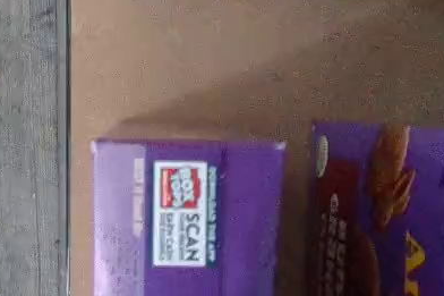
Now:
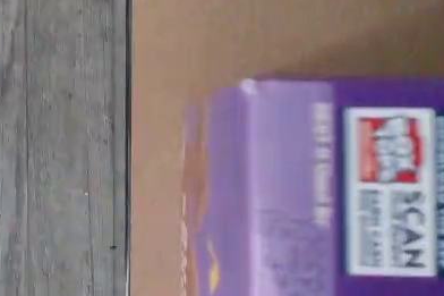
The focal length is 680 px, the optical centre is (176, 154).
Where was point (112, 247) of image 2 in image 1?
[57, 241]
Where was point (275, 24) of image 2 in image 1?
[191, 56]
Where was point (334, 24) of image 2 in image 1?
[240, 57]
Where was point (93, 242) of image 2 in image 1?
[39, 236]
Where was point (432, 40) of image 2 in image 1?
[318, 71]
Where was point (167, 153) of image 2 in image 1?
hidden
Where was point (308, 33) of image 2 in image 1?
[218, 64]
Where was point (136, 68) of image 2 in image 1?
[74, 92]
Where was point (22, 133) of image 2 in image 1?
out of view
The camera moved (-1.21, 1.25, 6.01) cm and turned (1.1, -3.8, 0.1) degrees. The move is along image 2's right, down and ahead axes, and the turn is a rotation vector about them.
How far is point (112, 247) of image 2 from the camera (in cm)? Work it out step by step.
Match in image 1: (57, 241)
Lens distortion: small
With the camera's turn undone = (57, 241) rotated by (-1.1, 3.8, -0.1) degrees = (103, 254)
Parallax in x = 103 - 112 = -9 px, too small to triangulate
Depth: about 37.9 cm
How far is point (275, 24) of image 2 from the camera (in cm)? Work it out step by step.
Match in image 1: (191, 56)
Lens distortion: small
With the camera's turn undone = (191, 56) rotated by (-1.1, 3.8, -0.1) degrees = (236, 69)
Parallax in y = 69 - 24 = 45 px
Pixels from centre = 69 - 154 = -85 px
Depth = (focal length * move down - pixels from centre * move ahead) / parallax = (680 * 1.25 - (-85) * 6.01) / 45 = (850 - (-510.85)) / 45 = 1360.85 / 45 = 30.2 cm
